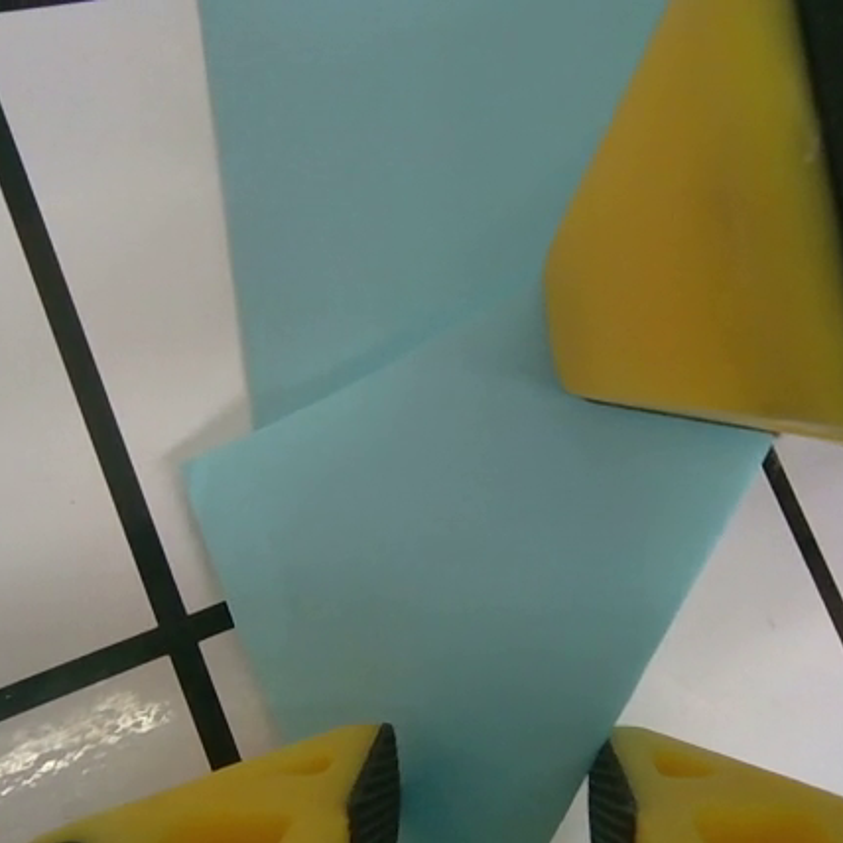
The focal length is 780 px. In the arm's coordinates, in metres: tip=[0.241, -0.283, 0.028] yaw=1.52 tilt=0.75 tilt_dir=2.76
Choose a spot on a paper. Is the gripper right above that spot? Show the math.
Paper: at (448, 591)
Spot straight below the gripper: (458, 747)
Error right in the image ≈ -0.002 m
Error up in the image ≈ 0.022 m
Image right, in the arm's axes = (cos(yaw), sin(yaw)) = (cos(1.52), sin(1.52)) = (0.051, 0.999)
Image up, in the arm's axes = (-sin(yaw), cos(yaw)) = (-0.999, 0.051)
Move = error right × image right + error up × image up = -0.002 × (0.051, 0.999) + 0.022 × (-0.999, 0.051) = (-0.022, -0.001) m
Goal = tip + move = (0.241, -0.283) + (-0.022, -0.001) = (0.219, -0.284) m
Length of the move = √((-0.022)² + (-0.001)²) = 0.022 m
Lined up (within 0.02 m)? 0.022 ≥ 0.02, so no
